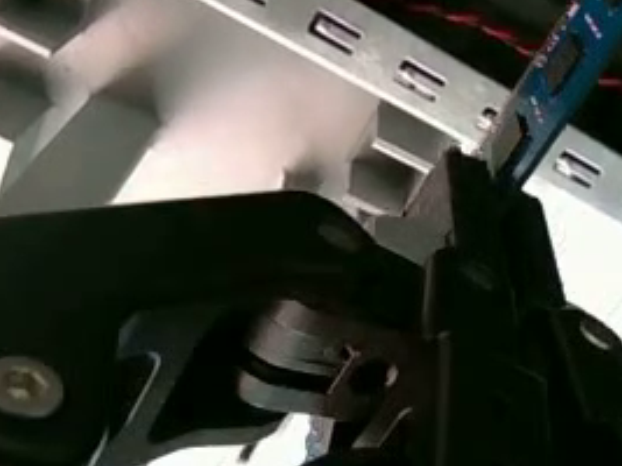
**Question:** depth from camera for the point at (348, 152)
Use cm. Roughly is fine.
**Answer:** around 40 centimetres

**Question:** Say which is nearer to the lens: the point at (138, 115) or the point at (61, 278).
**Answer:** the point at (61, 278)

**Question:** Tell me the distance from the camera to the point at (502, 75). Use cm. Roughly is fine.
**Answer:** around 22 centimetres

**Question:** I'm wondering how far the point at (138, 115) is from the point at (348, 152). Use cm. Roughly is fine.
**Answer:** around 9 centimetres

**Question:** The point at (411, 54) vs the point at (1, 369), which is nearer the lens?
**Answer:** the point at (1, 369)

